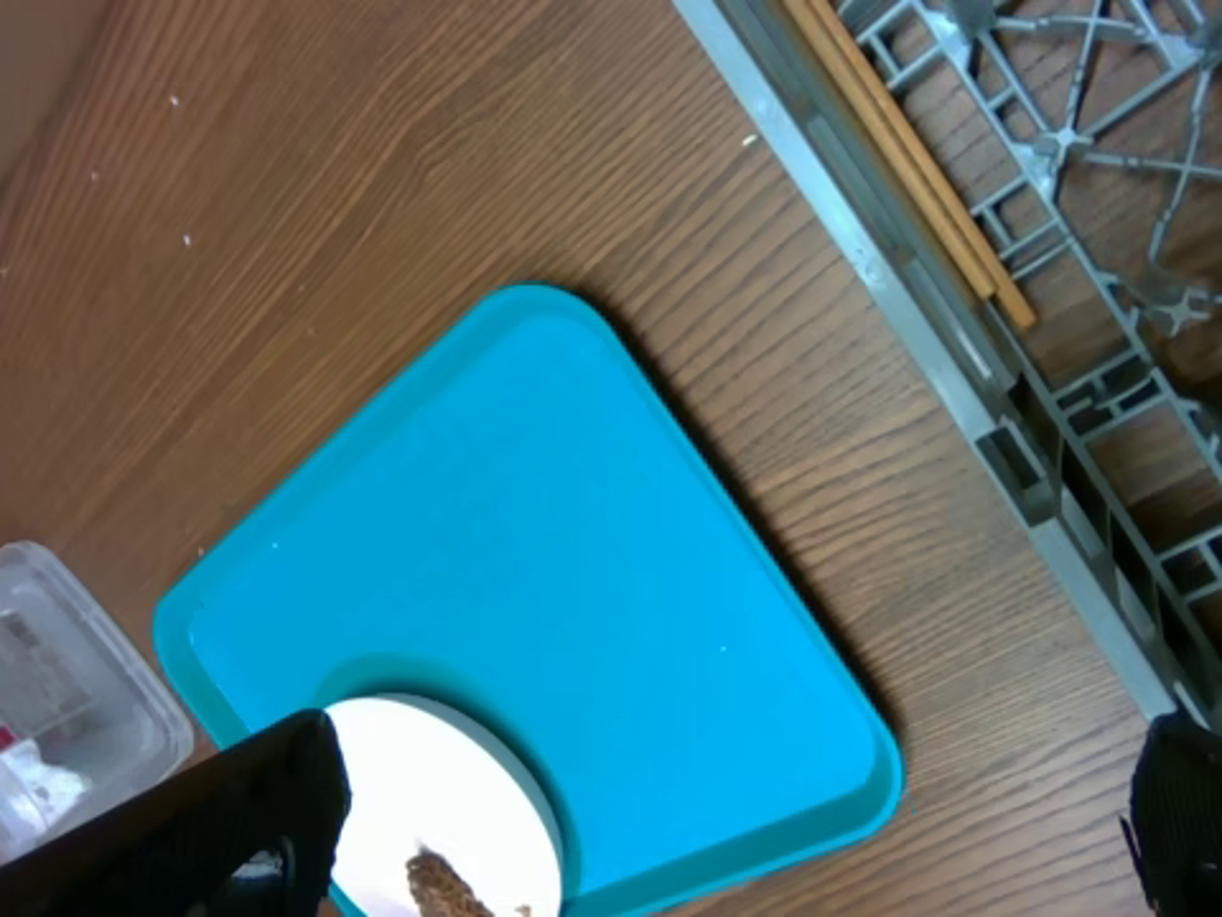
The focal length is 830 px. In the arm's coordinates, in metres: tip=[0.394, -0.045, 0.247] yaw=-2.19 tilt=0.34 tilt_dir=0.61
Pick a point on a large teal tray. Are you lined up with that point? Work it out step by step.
Large teal tray: pixel (502, 561)
Spot straight below the gripper: (942, 354)
Offset right in the image ≈ -0.211 m
Offset up in the image ≈ -0.124 m
Image right, in the arm's axes = (cos(yaw), sin(yaw)) = (cos(-2.19), sin(-2.19)) = (-0.580, -0.814)
Image up, in the arm's axes = (-sin(yaw), cos(yaw)) = (0.814, -0.580)
Move = offset right · image right + offset up · image up = -0.211 · (-0.580, -0.814) + (-0.124) · (0.814, -0.580) = (0.021, 0.244) m
Target = tip + move = (0.394, -0.045) + (0.021, 0.244) = (0.415, 0.199) m
Distance to move = √(0.021² + 0.244²) = 0.245 m
Lined up (within 0.02 m)? 0.245 ≥ 0.02, so no
